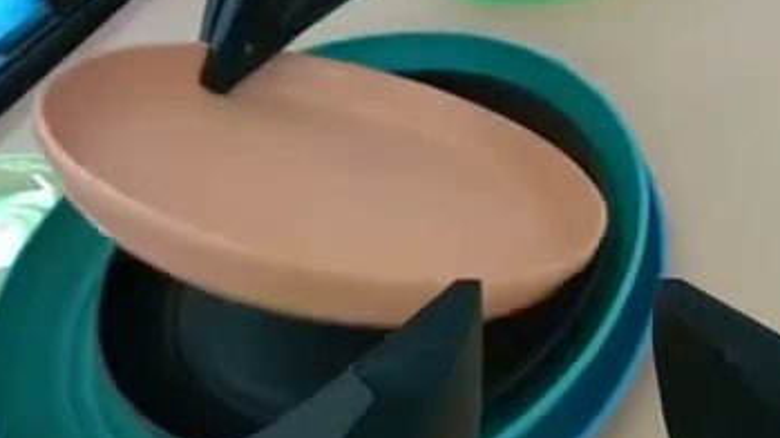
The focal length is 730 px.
Say someone nudges the blue plate at column 644, row 255 straight away from the middle of the picture. Would it slide right or left? Right
Which side edge of the image, left or right, would the black plate at column 260, row 376 reach if pushed sideways along the longest route out? Right
Sorting the image centre and the blue plate at column 644, row 255 by x descending, which comes first, the centre or the object? The object
Which way does the black plate at column 260, row 376 travel if it's shoved inward, toward the photo's middle, right or left? Right
Scanning sideways across the image, starting from which edge, right or left, would the teal plate at column 32, row 340 turn up later? Right
